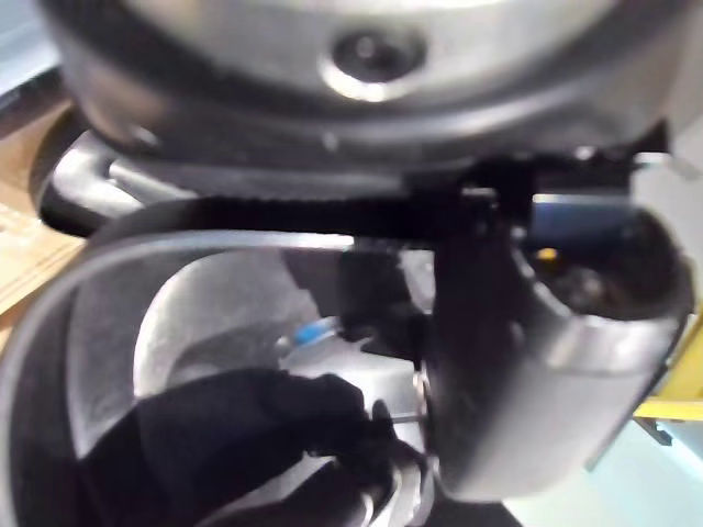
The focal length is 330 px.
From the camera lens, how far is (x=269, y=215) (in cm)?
6.4

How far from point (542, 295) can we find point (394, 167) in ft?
0.122

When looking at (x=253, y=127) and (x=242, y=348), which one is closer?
(x=253, y=127)

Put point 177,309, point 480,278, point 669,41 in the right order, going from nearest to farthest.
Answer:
point 480,278, point 669,41, point 177,309

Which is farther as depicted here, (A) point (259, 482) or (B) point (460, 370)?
(A) point (259, 482)

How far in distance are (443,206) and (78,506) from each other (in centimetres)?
14.5

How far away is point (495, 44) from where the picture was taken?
0.063m

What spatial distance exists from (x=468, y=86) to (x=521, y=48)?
0.44 inches

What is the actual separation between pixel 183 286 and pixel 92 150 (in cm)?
20.9

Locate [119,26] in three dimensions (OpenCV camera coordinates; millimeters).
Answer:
(-58, -59, 74)

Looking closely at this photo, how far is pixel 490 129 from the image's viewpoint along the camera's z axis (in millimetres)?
67

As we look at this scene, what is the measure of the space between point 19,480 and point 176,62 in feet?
0.354

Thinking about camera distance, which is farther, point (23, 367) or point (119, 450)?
point (119, 450)

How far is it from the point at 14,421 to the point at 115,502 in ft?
0.223

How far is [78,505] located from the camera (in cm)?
10.4

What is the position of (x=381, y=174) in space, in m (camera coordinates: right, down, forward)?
(0.003, -0.022, 0.066)

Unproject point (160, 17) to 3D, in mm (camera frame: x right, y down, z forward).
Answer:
(-44, -57, 70)

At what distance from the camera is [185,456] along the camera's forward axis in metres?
0.140

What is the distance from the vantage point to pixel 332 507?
0.096 meters

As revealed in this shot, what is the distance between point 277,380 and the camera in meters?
0.139

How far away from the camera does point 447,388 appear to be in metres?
0.067

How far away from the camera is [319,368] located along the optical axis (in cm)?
13.5

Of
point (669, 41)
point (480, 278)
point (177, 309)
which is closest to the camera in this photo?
point (480, 278)
